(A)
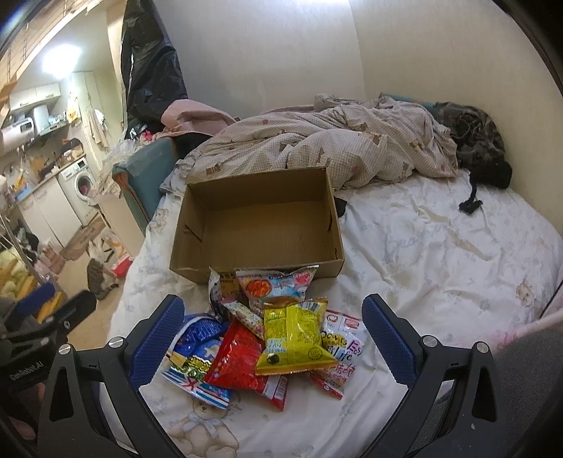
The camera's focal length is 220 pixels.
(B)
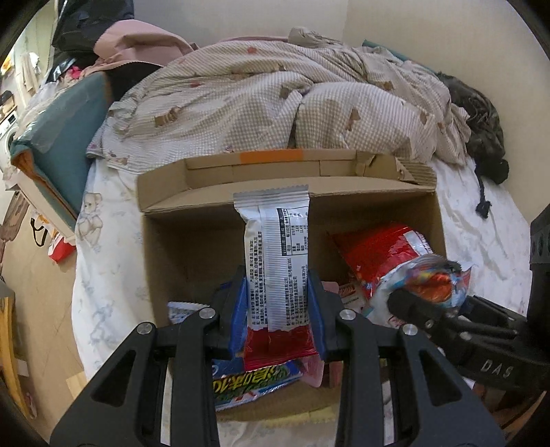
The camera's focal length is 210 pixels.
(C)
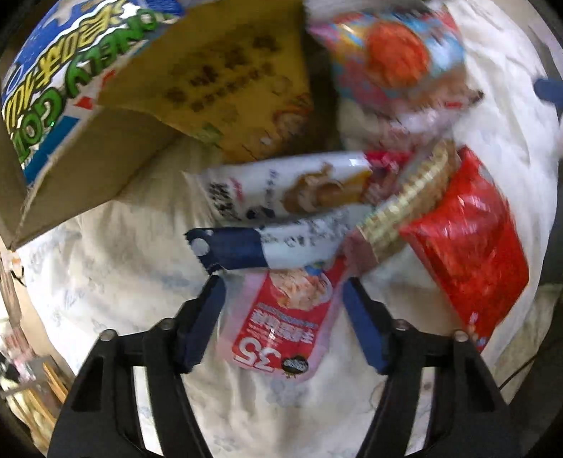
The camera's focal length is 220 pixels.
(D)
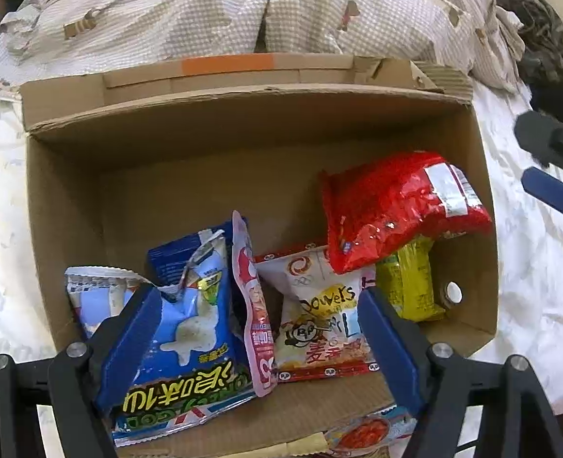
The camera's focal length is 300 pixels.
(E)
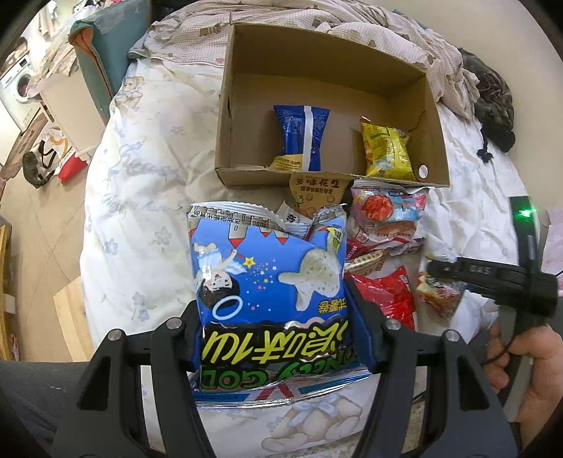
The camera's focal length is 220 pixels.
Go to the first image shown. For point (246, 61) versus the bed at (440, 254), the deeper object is point (246, 61).
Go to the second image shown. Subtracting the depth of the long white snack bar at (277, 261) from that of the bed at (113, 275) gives 5.6 in.
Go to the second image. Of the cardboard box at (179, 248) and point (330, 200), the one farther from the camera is the cardboard box at (179, 248).
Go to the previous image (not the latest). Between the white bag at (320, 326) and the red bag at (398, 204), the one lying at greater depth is the white bag.
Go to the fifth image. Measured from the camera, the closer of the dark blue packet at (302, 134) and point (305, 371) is point (305, 371).
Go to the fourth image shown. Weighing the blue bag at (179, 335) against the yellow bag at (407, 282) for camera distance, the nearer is the blue bag.
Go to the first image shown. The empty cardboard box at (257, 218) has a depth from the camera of 18.4 in.
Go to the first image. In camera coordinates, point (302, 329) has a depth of 9.3 in.
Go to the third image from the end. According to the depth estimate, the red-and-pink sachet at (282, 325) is 4.3 in from the camera.
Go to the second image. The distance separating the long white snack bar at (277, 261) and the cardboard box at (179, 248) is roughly 5.5 in.
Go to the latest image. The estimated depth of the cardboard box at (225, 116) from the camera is 7.1 in.
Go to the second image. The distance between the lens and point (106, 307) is 8.5 in.
